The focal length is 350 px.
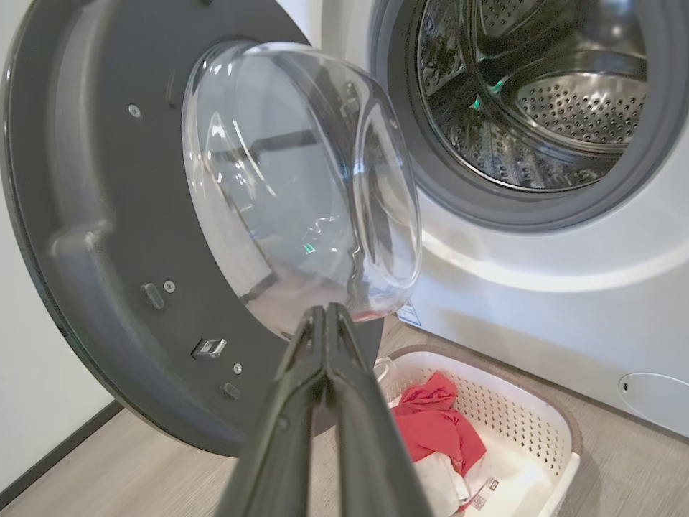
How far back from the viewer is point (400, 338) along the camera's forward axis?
2.596 feet

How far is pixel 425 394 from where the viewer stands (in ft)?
1.81

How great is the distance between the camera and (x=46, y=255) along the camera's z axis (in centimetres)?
14.7

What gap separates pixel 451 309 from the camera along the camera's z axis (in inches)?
25.17

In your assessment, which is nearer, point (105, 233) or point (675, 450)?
point (105, 233)

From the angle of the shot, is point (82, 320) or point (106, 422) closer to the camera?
point (82, 320)

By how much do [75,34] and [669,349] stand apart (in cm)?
57.8

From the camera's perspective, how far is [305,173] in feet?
0.78

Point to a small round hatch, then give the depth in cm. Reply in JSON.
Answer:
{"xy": [671, 401], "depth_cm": 43.4}

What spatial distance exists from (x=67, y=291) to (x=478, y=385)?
20.83 inches

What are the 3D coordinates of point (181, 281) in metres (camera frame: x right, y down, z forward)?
(-0.086, 0.012, 0.179)

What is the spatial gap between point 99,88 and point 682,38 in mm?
371

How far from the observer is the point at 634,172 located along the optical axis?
32.2cm

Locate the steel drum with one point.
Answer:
(546, 94)

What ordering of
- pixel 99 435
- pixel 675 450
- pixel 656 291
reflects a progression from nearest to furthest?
pixel 656 291, pixel 675 450, pixel 99 435

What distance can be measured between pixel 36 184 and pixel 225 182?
0.289 ft

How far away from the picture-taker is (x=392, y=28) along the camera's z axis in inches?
16.34

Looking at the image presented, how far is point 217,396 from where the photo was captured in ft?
0.61

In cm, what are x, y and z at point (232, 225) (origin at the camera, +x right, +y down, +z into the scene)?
(-6.6, -1.9, 20.1)
